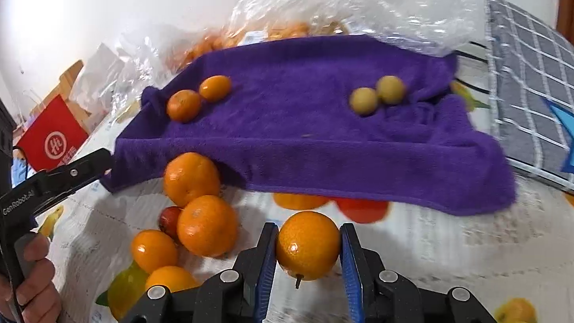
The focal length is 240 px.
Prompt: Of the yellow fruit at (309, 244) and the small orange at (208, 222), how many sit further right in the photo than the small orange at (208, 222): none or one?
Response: one

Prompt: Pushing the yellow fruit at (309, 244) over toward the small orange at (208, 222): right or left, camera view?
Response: left

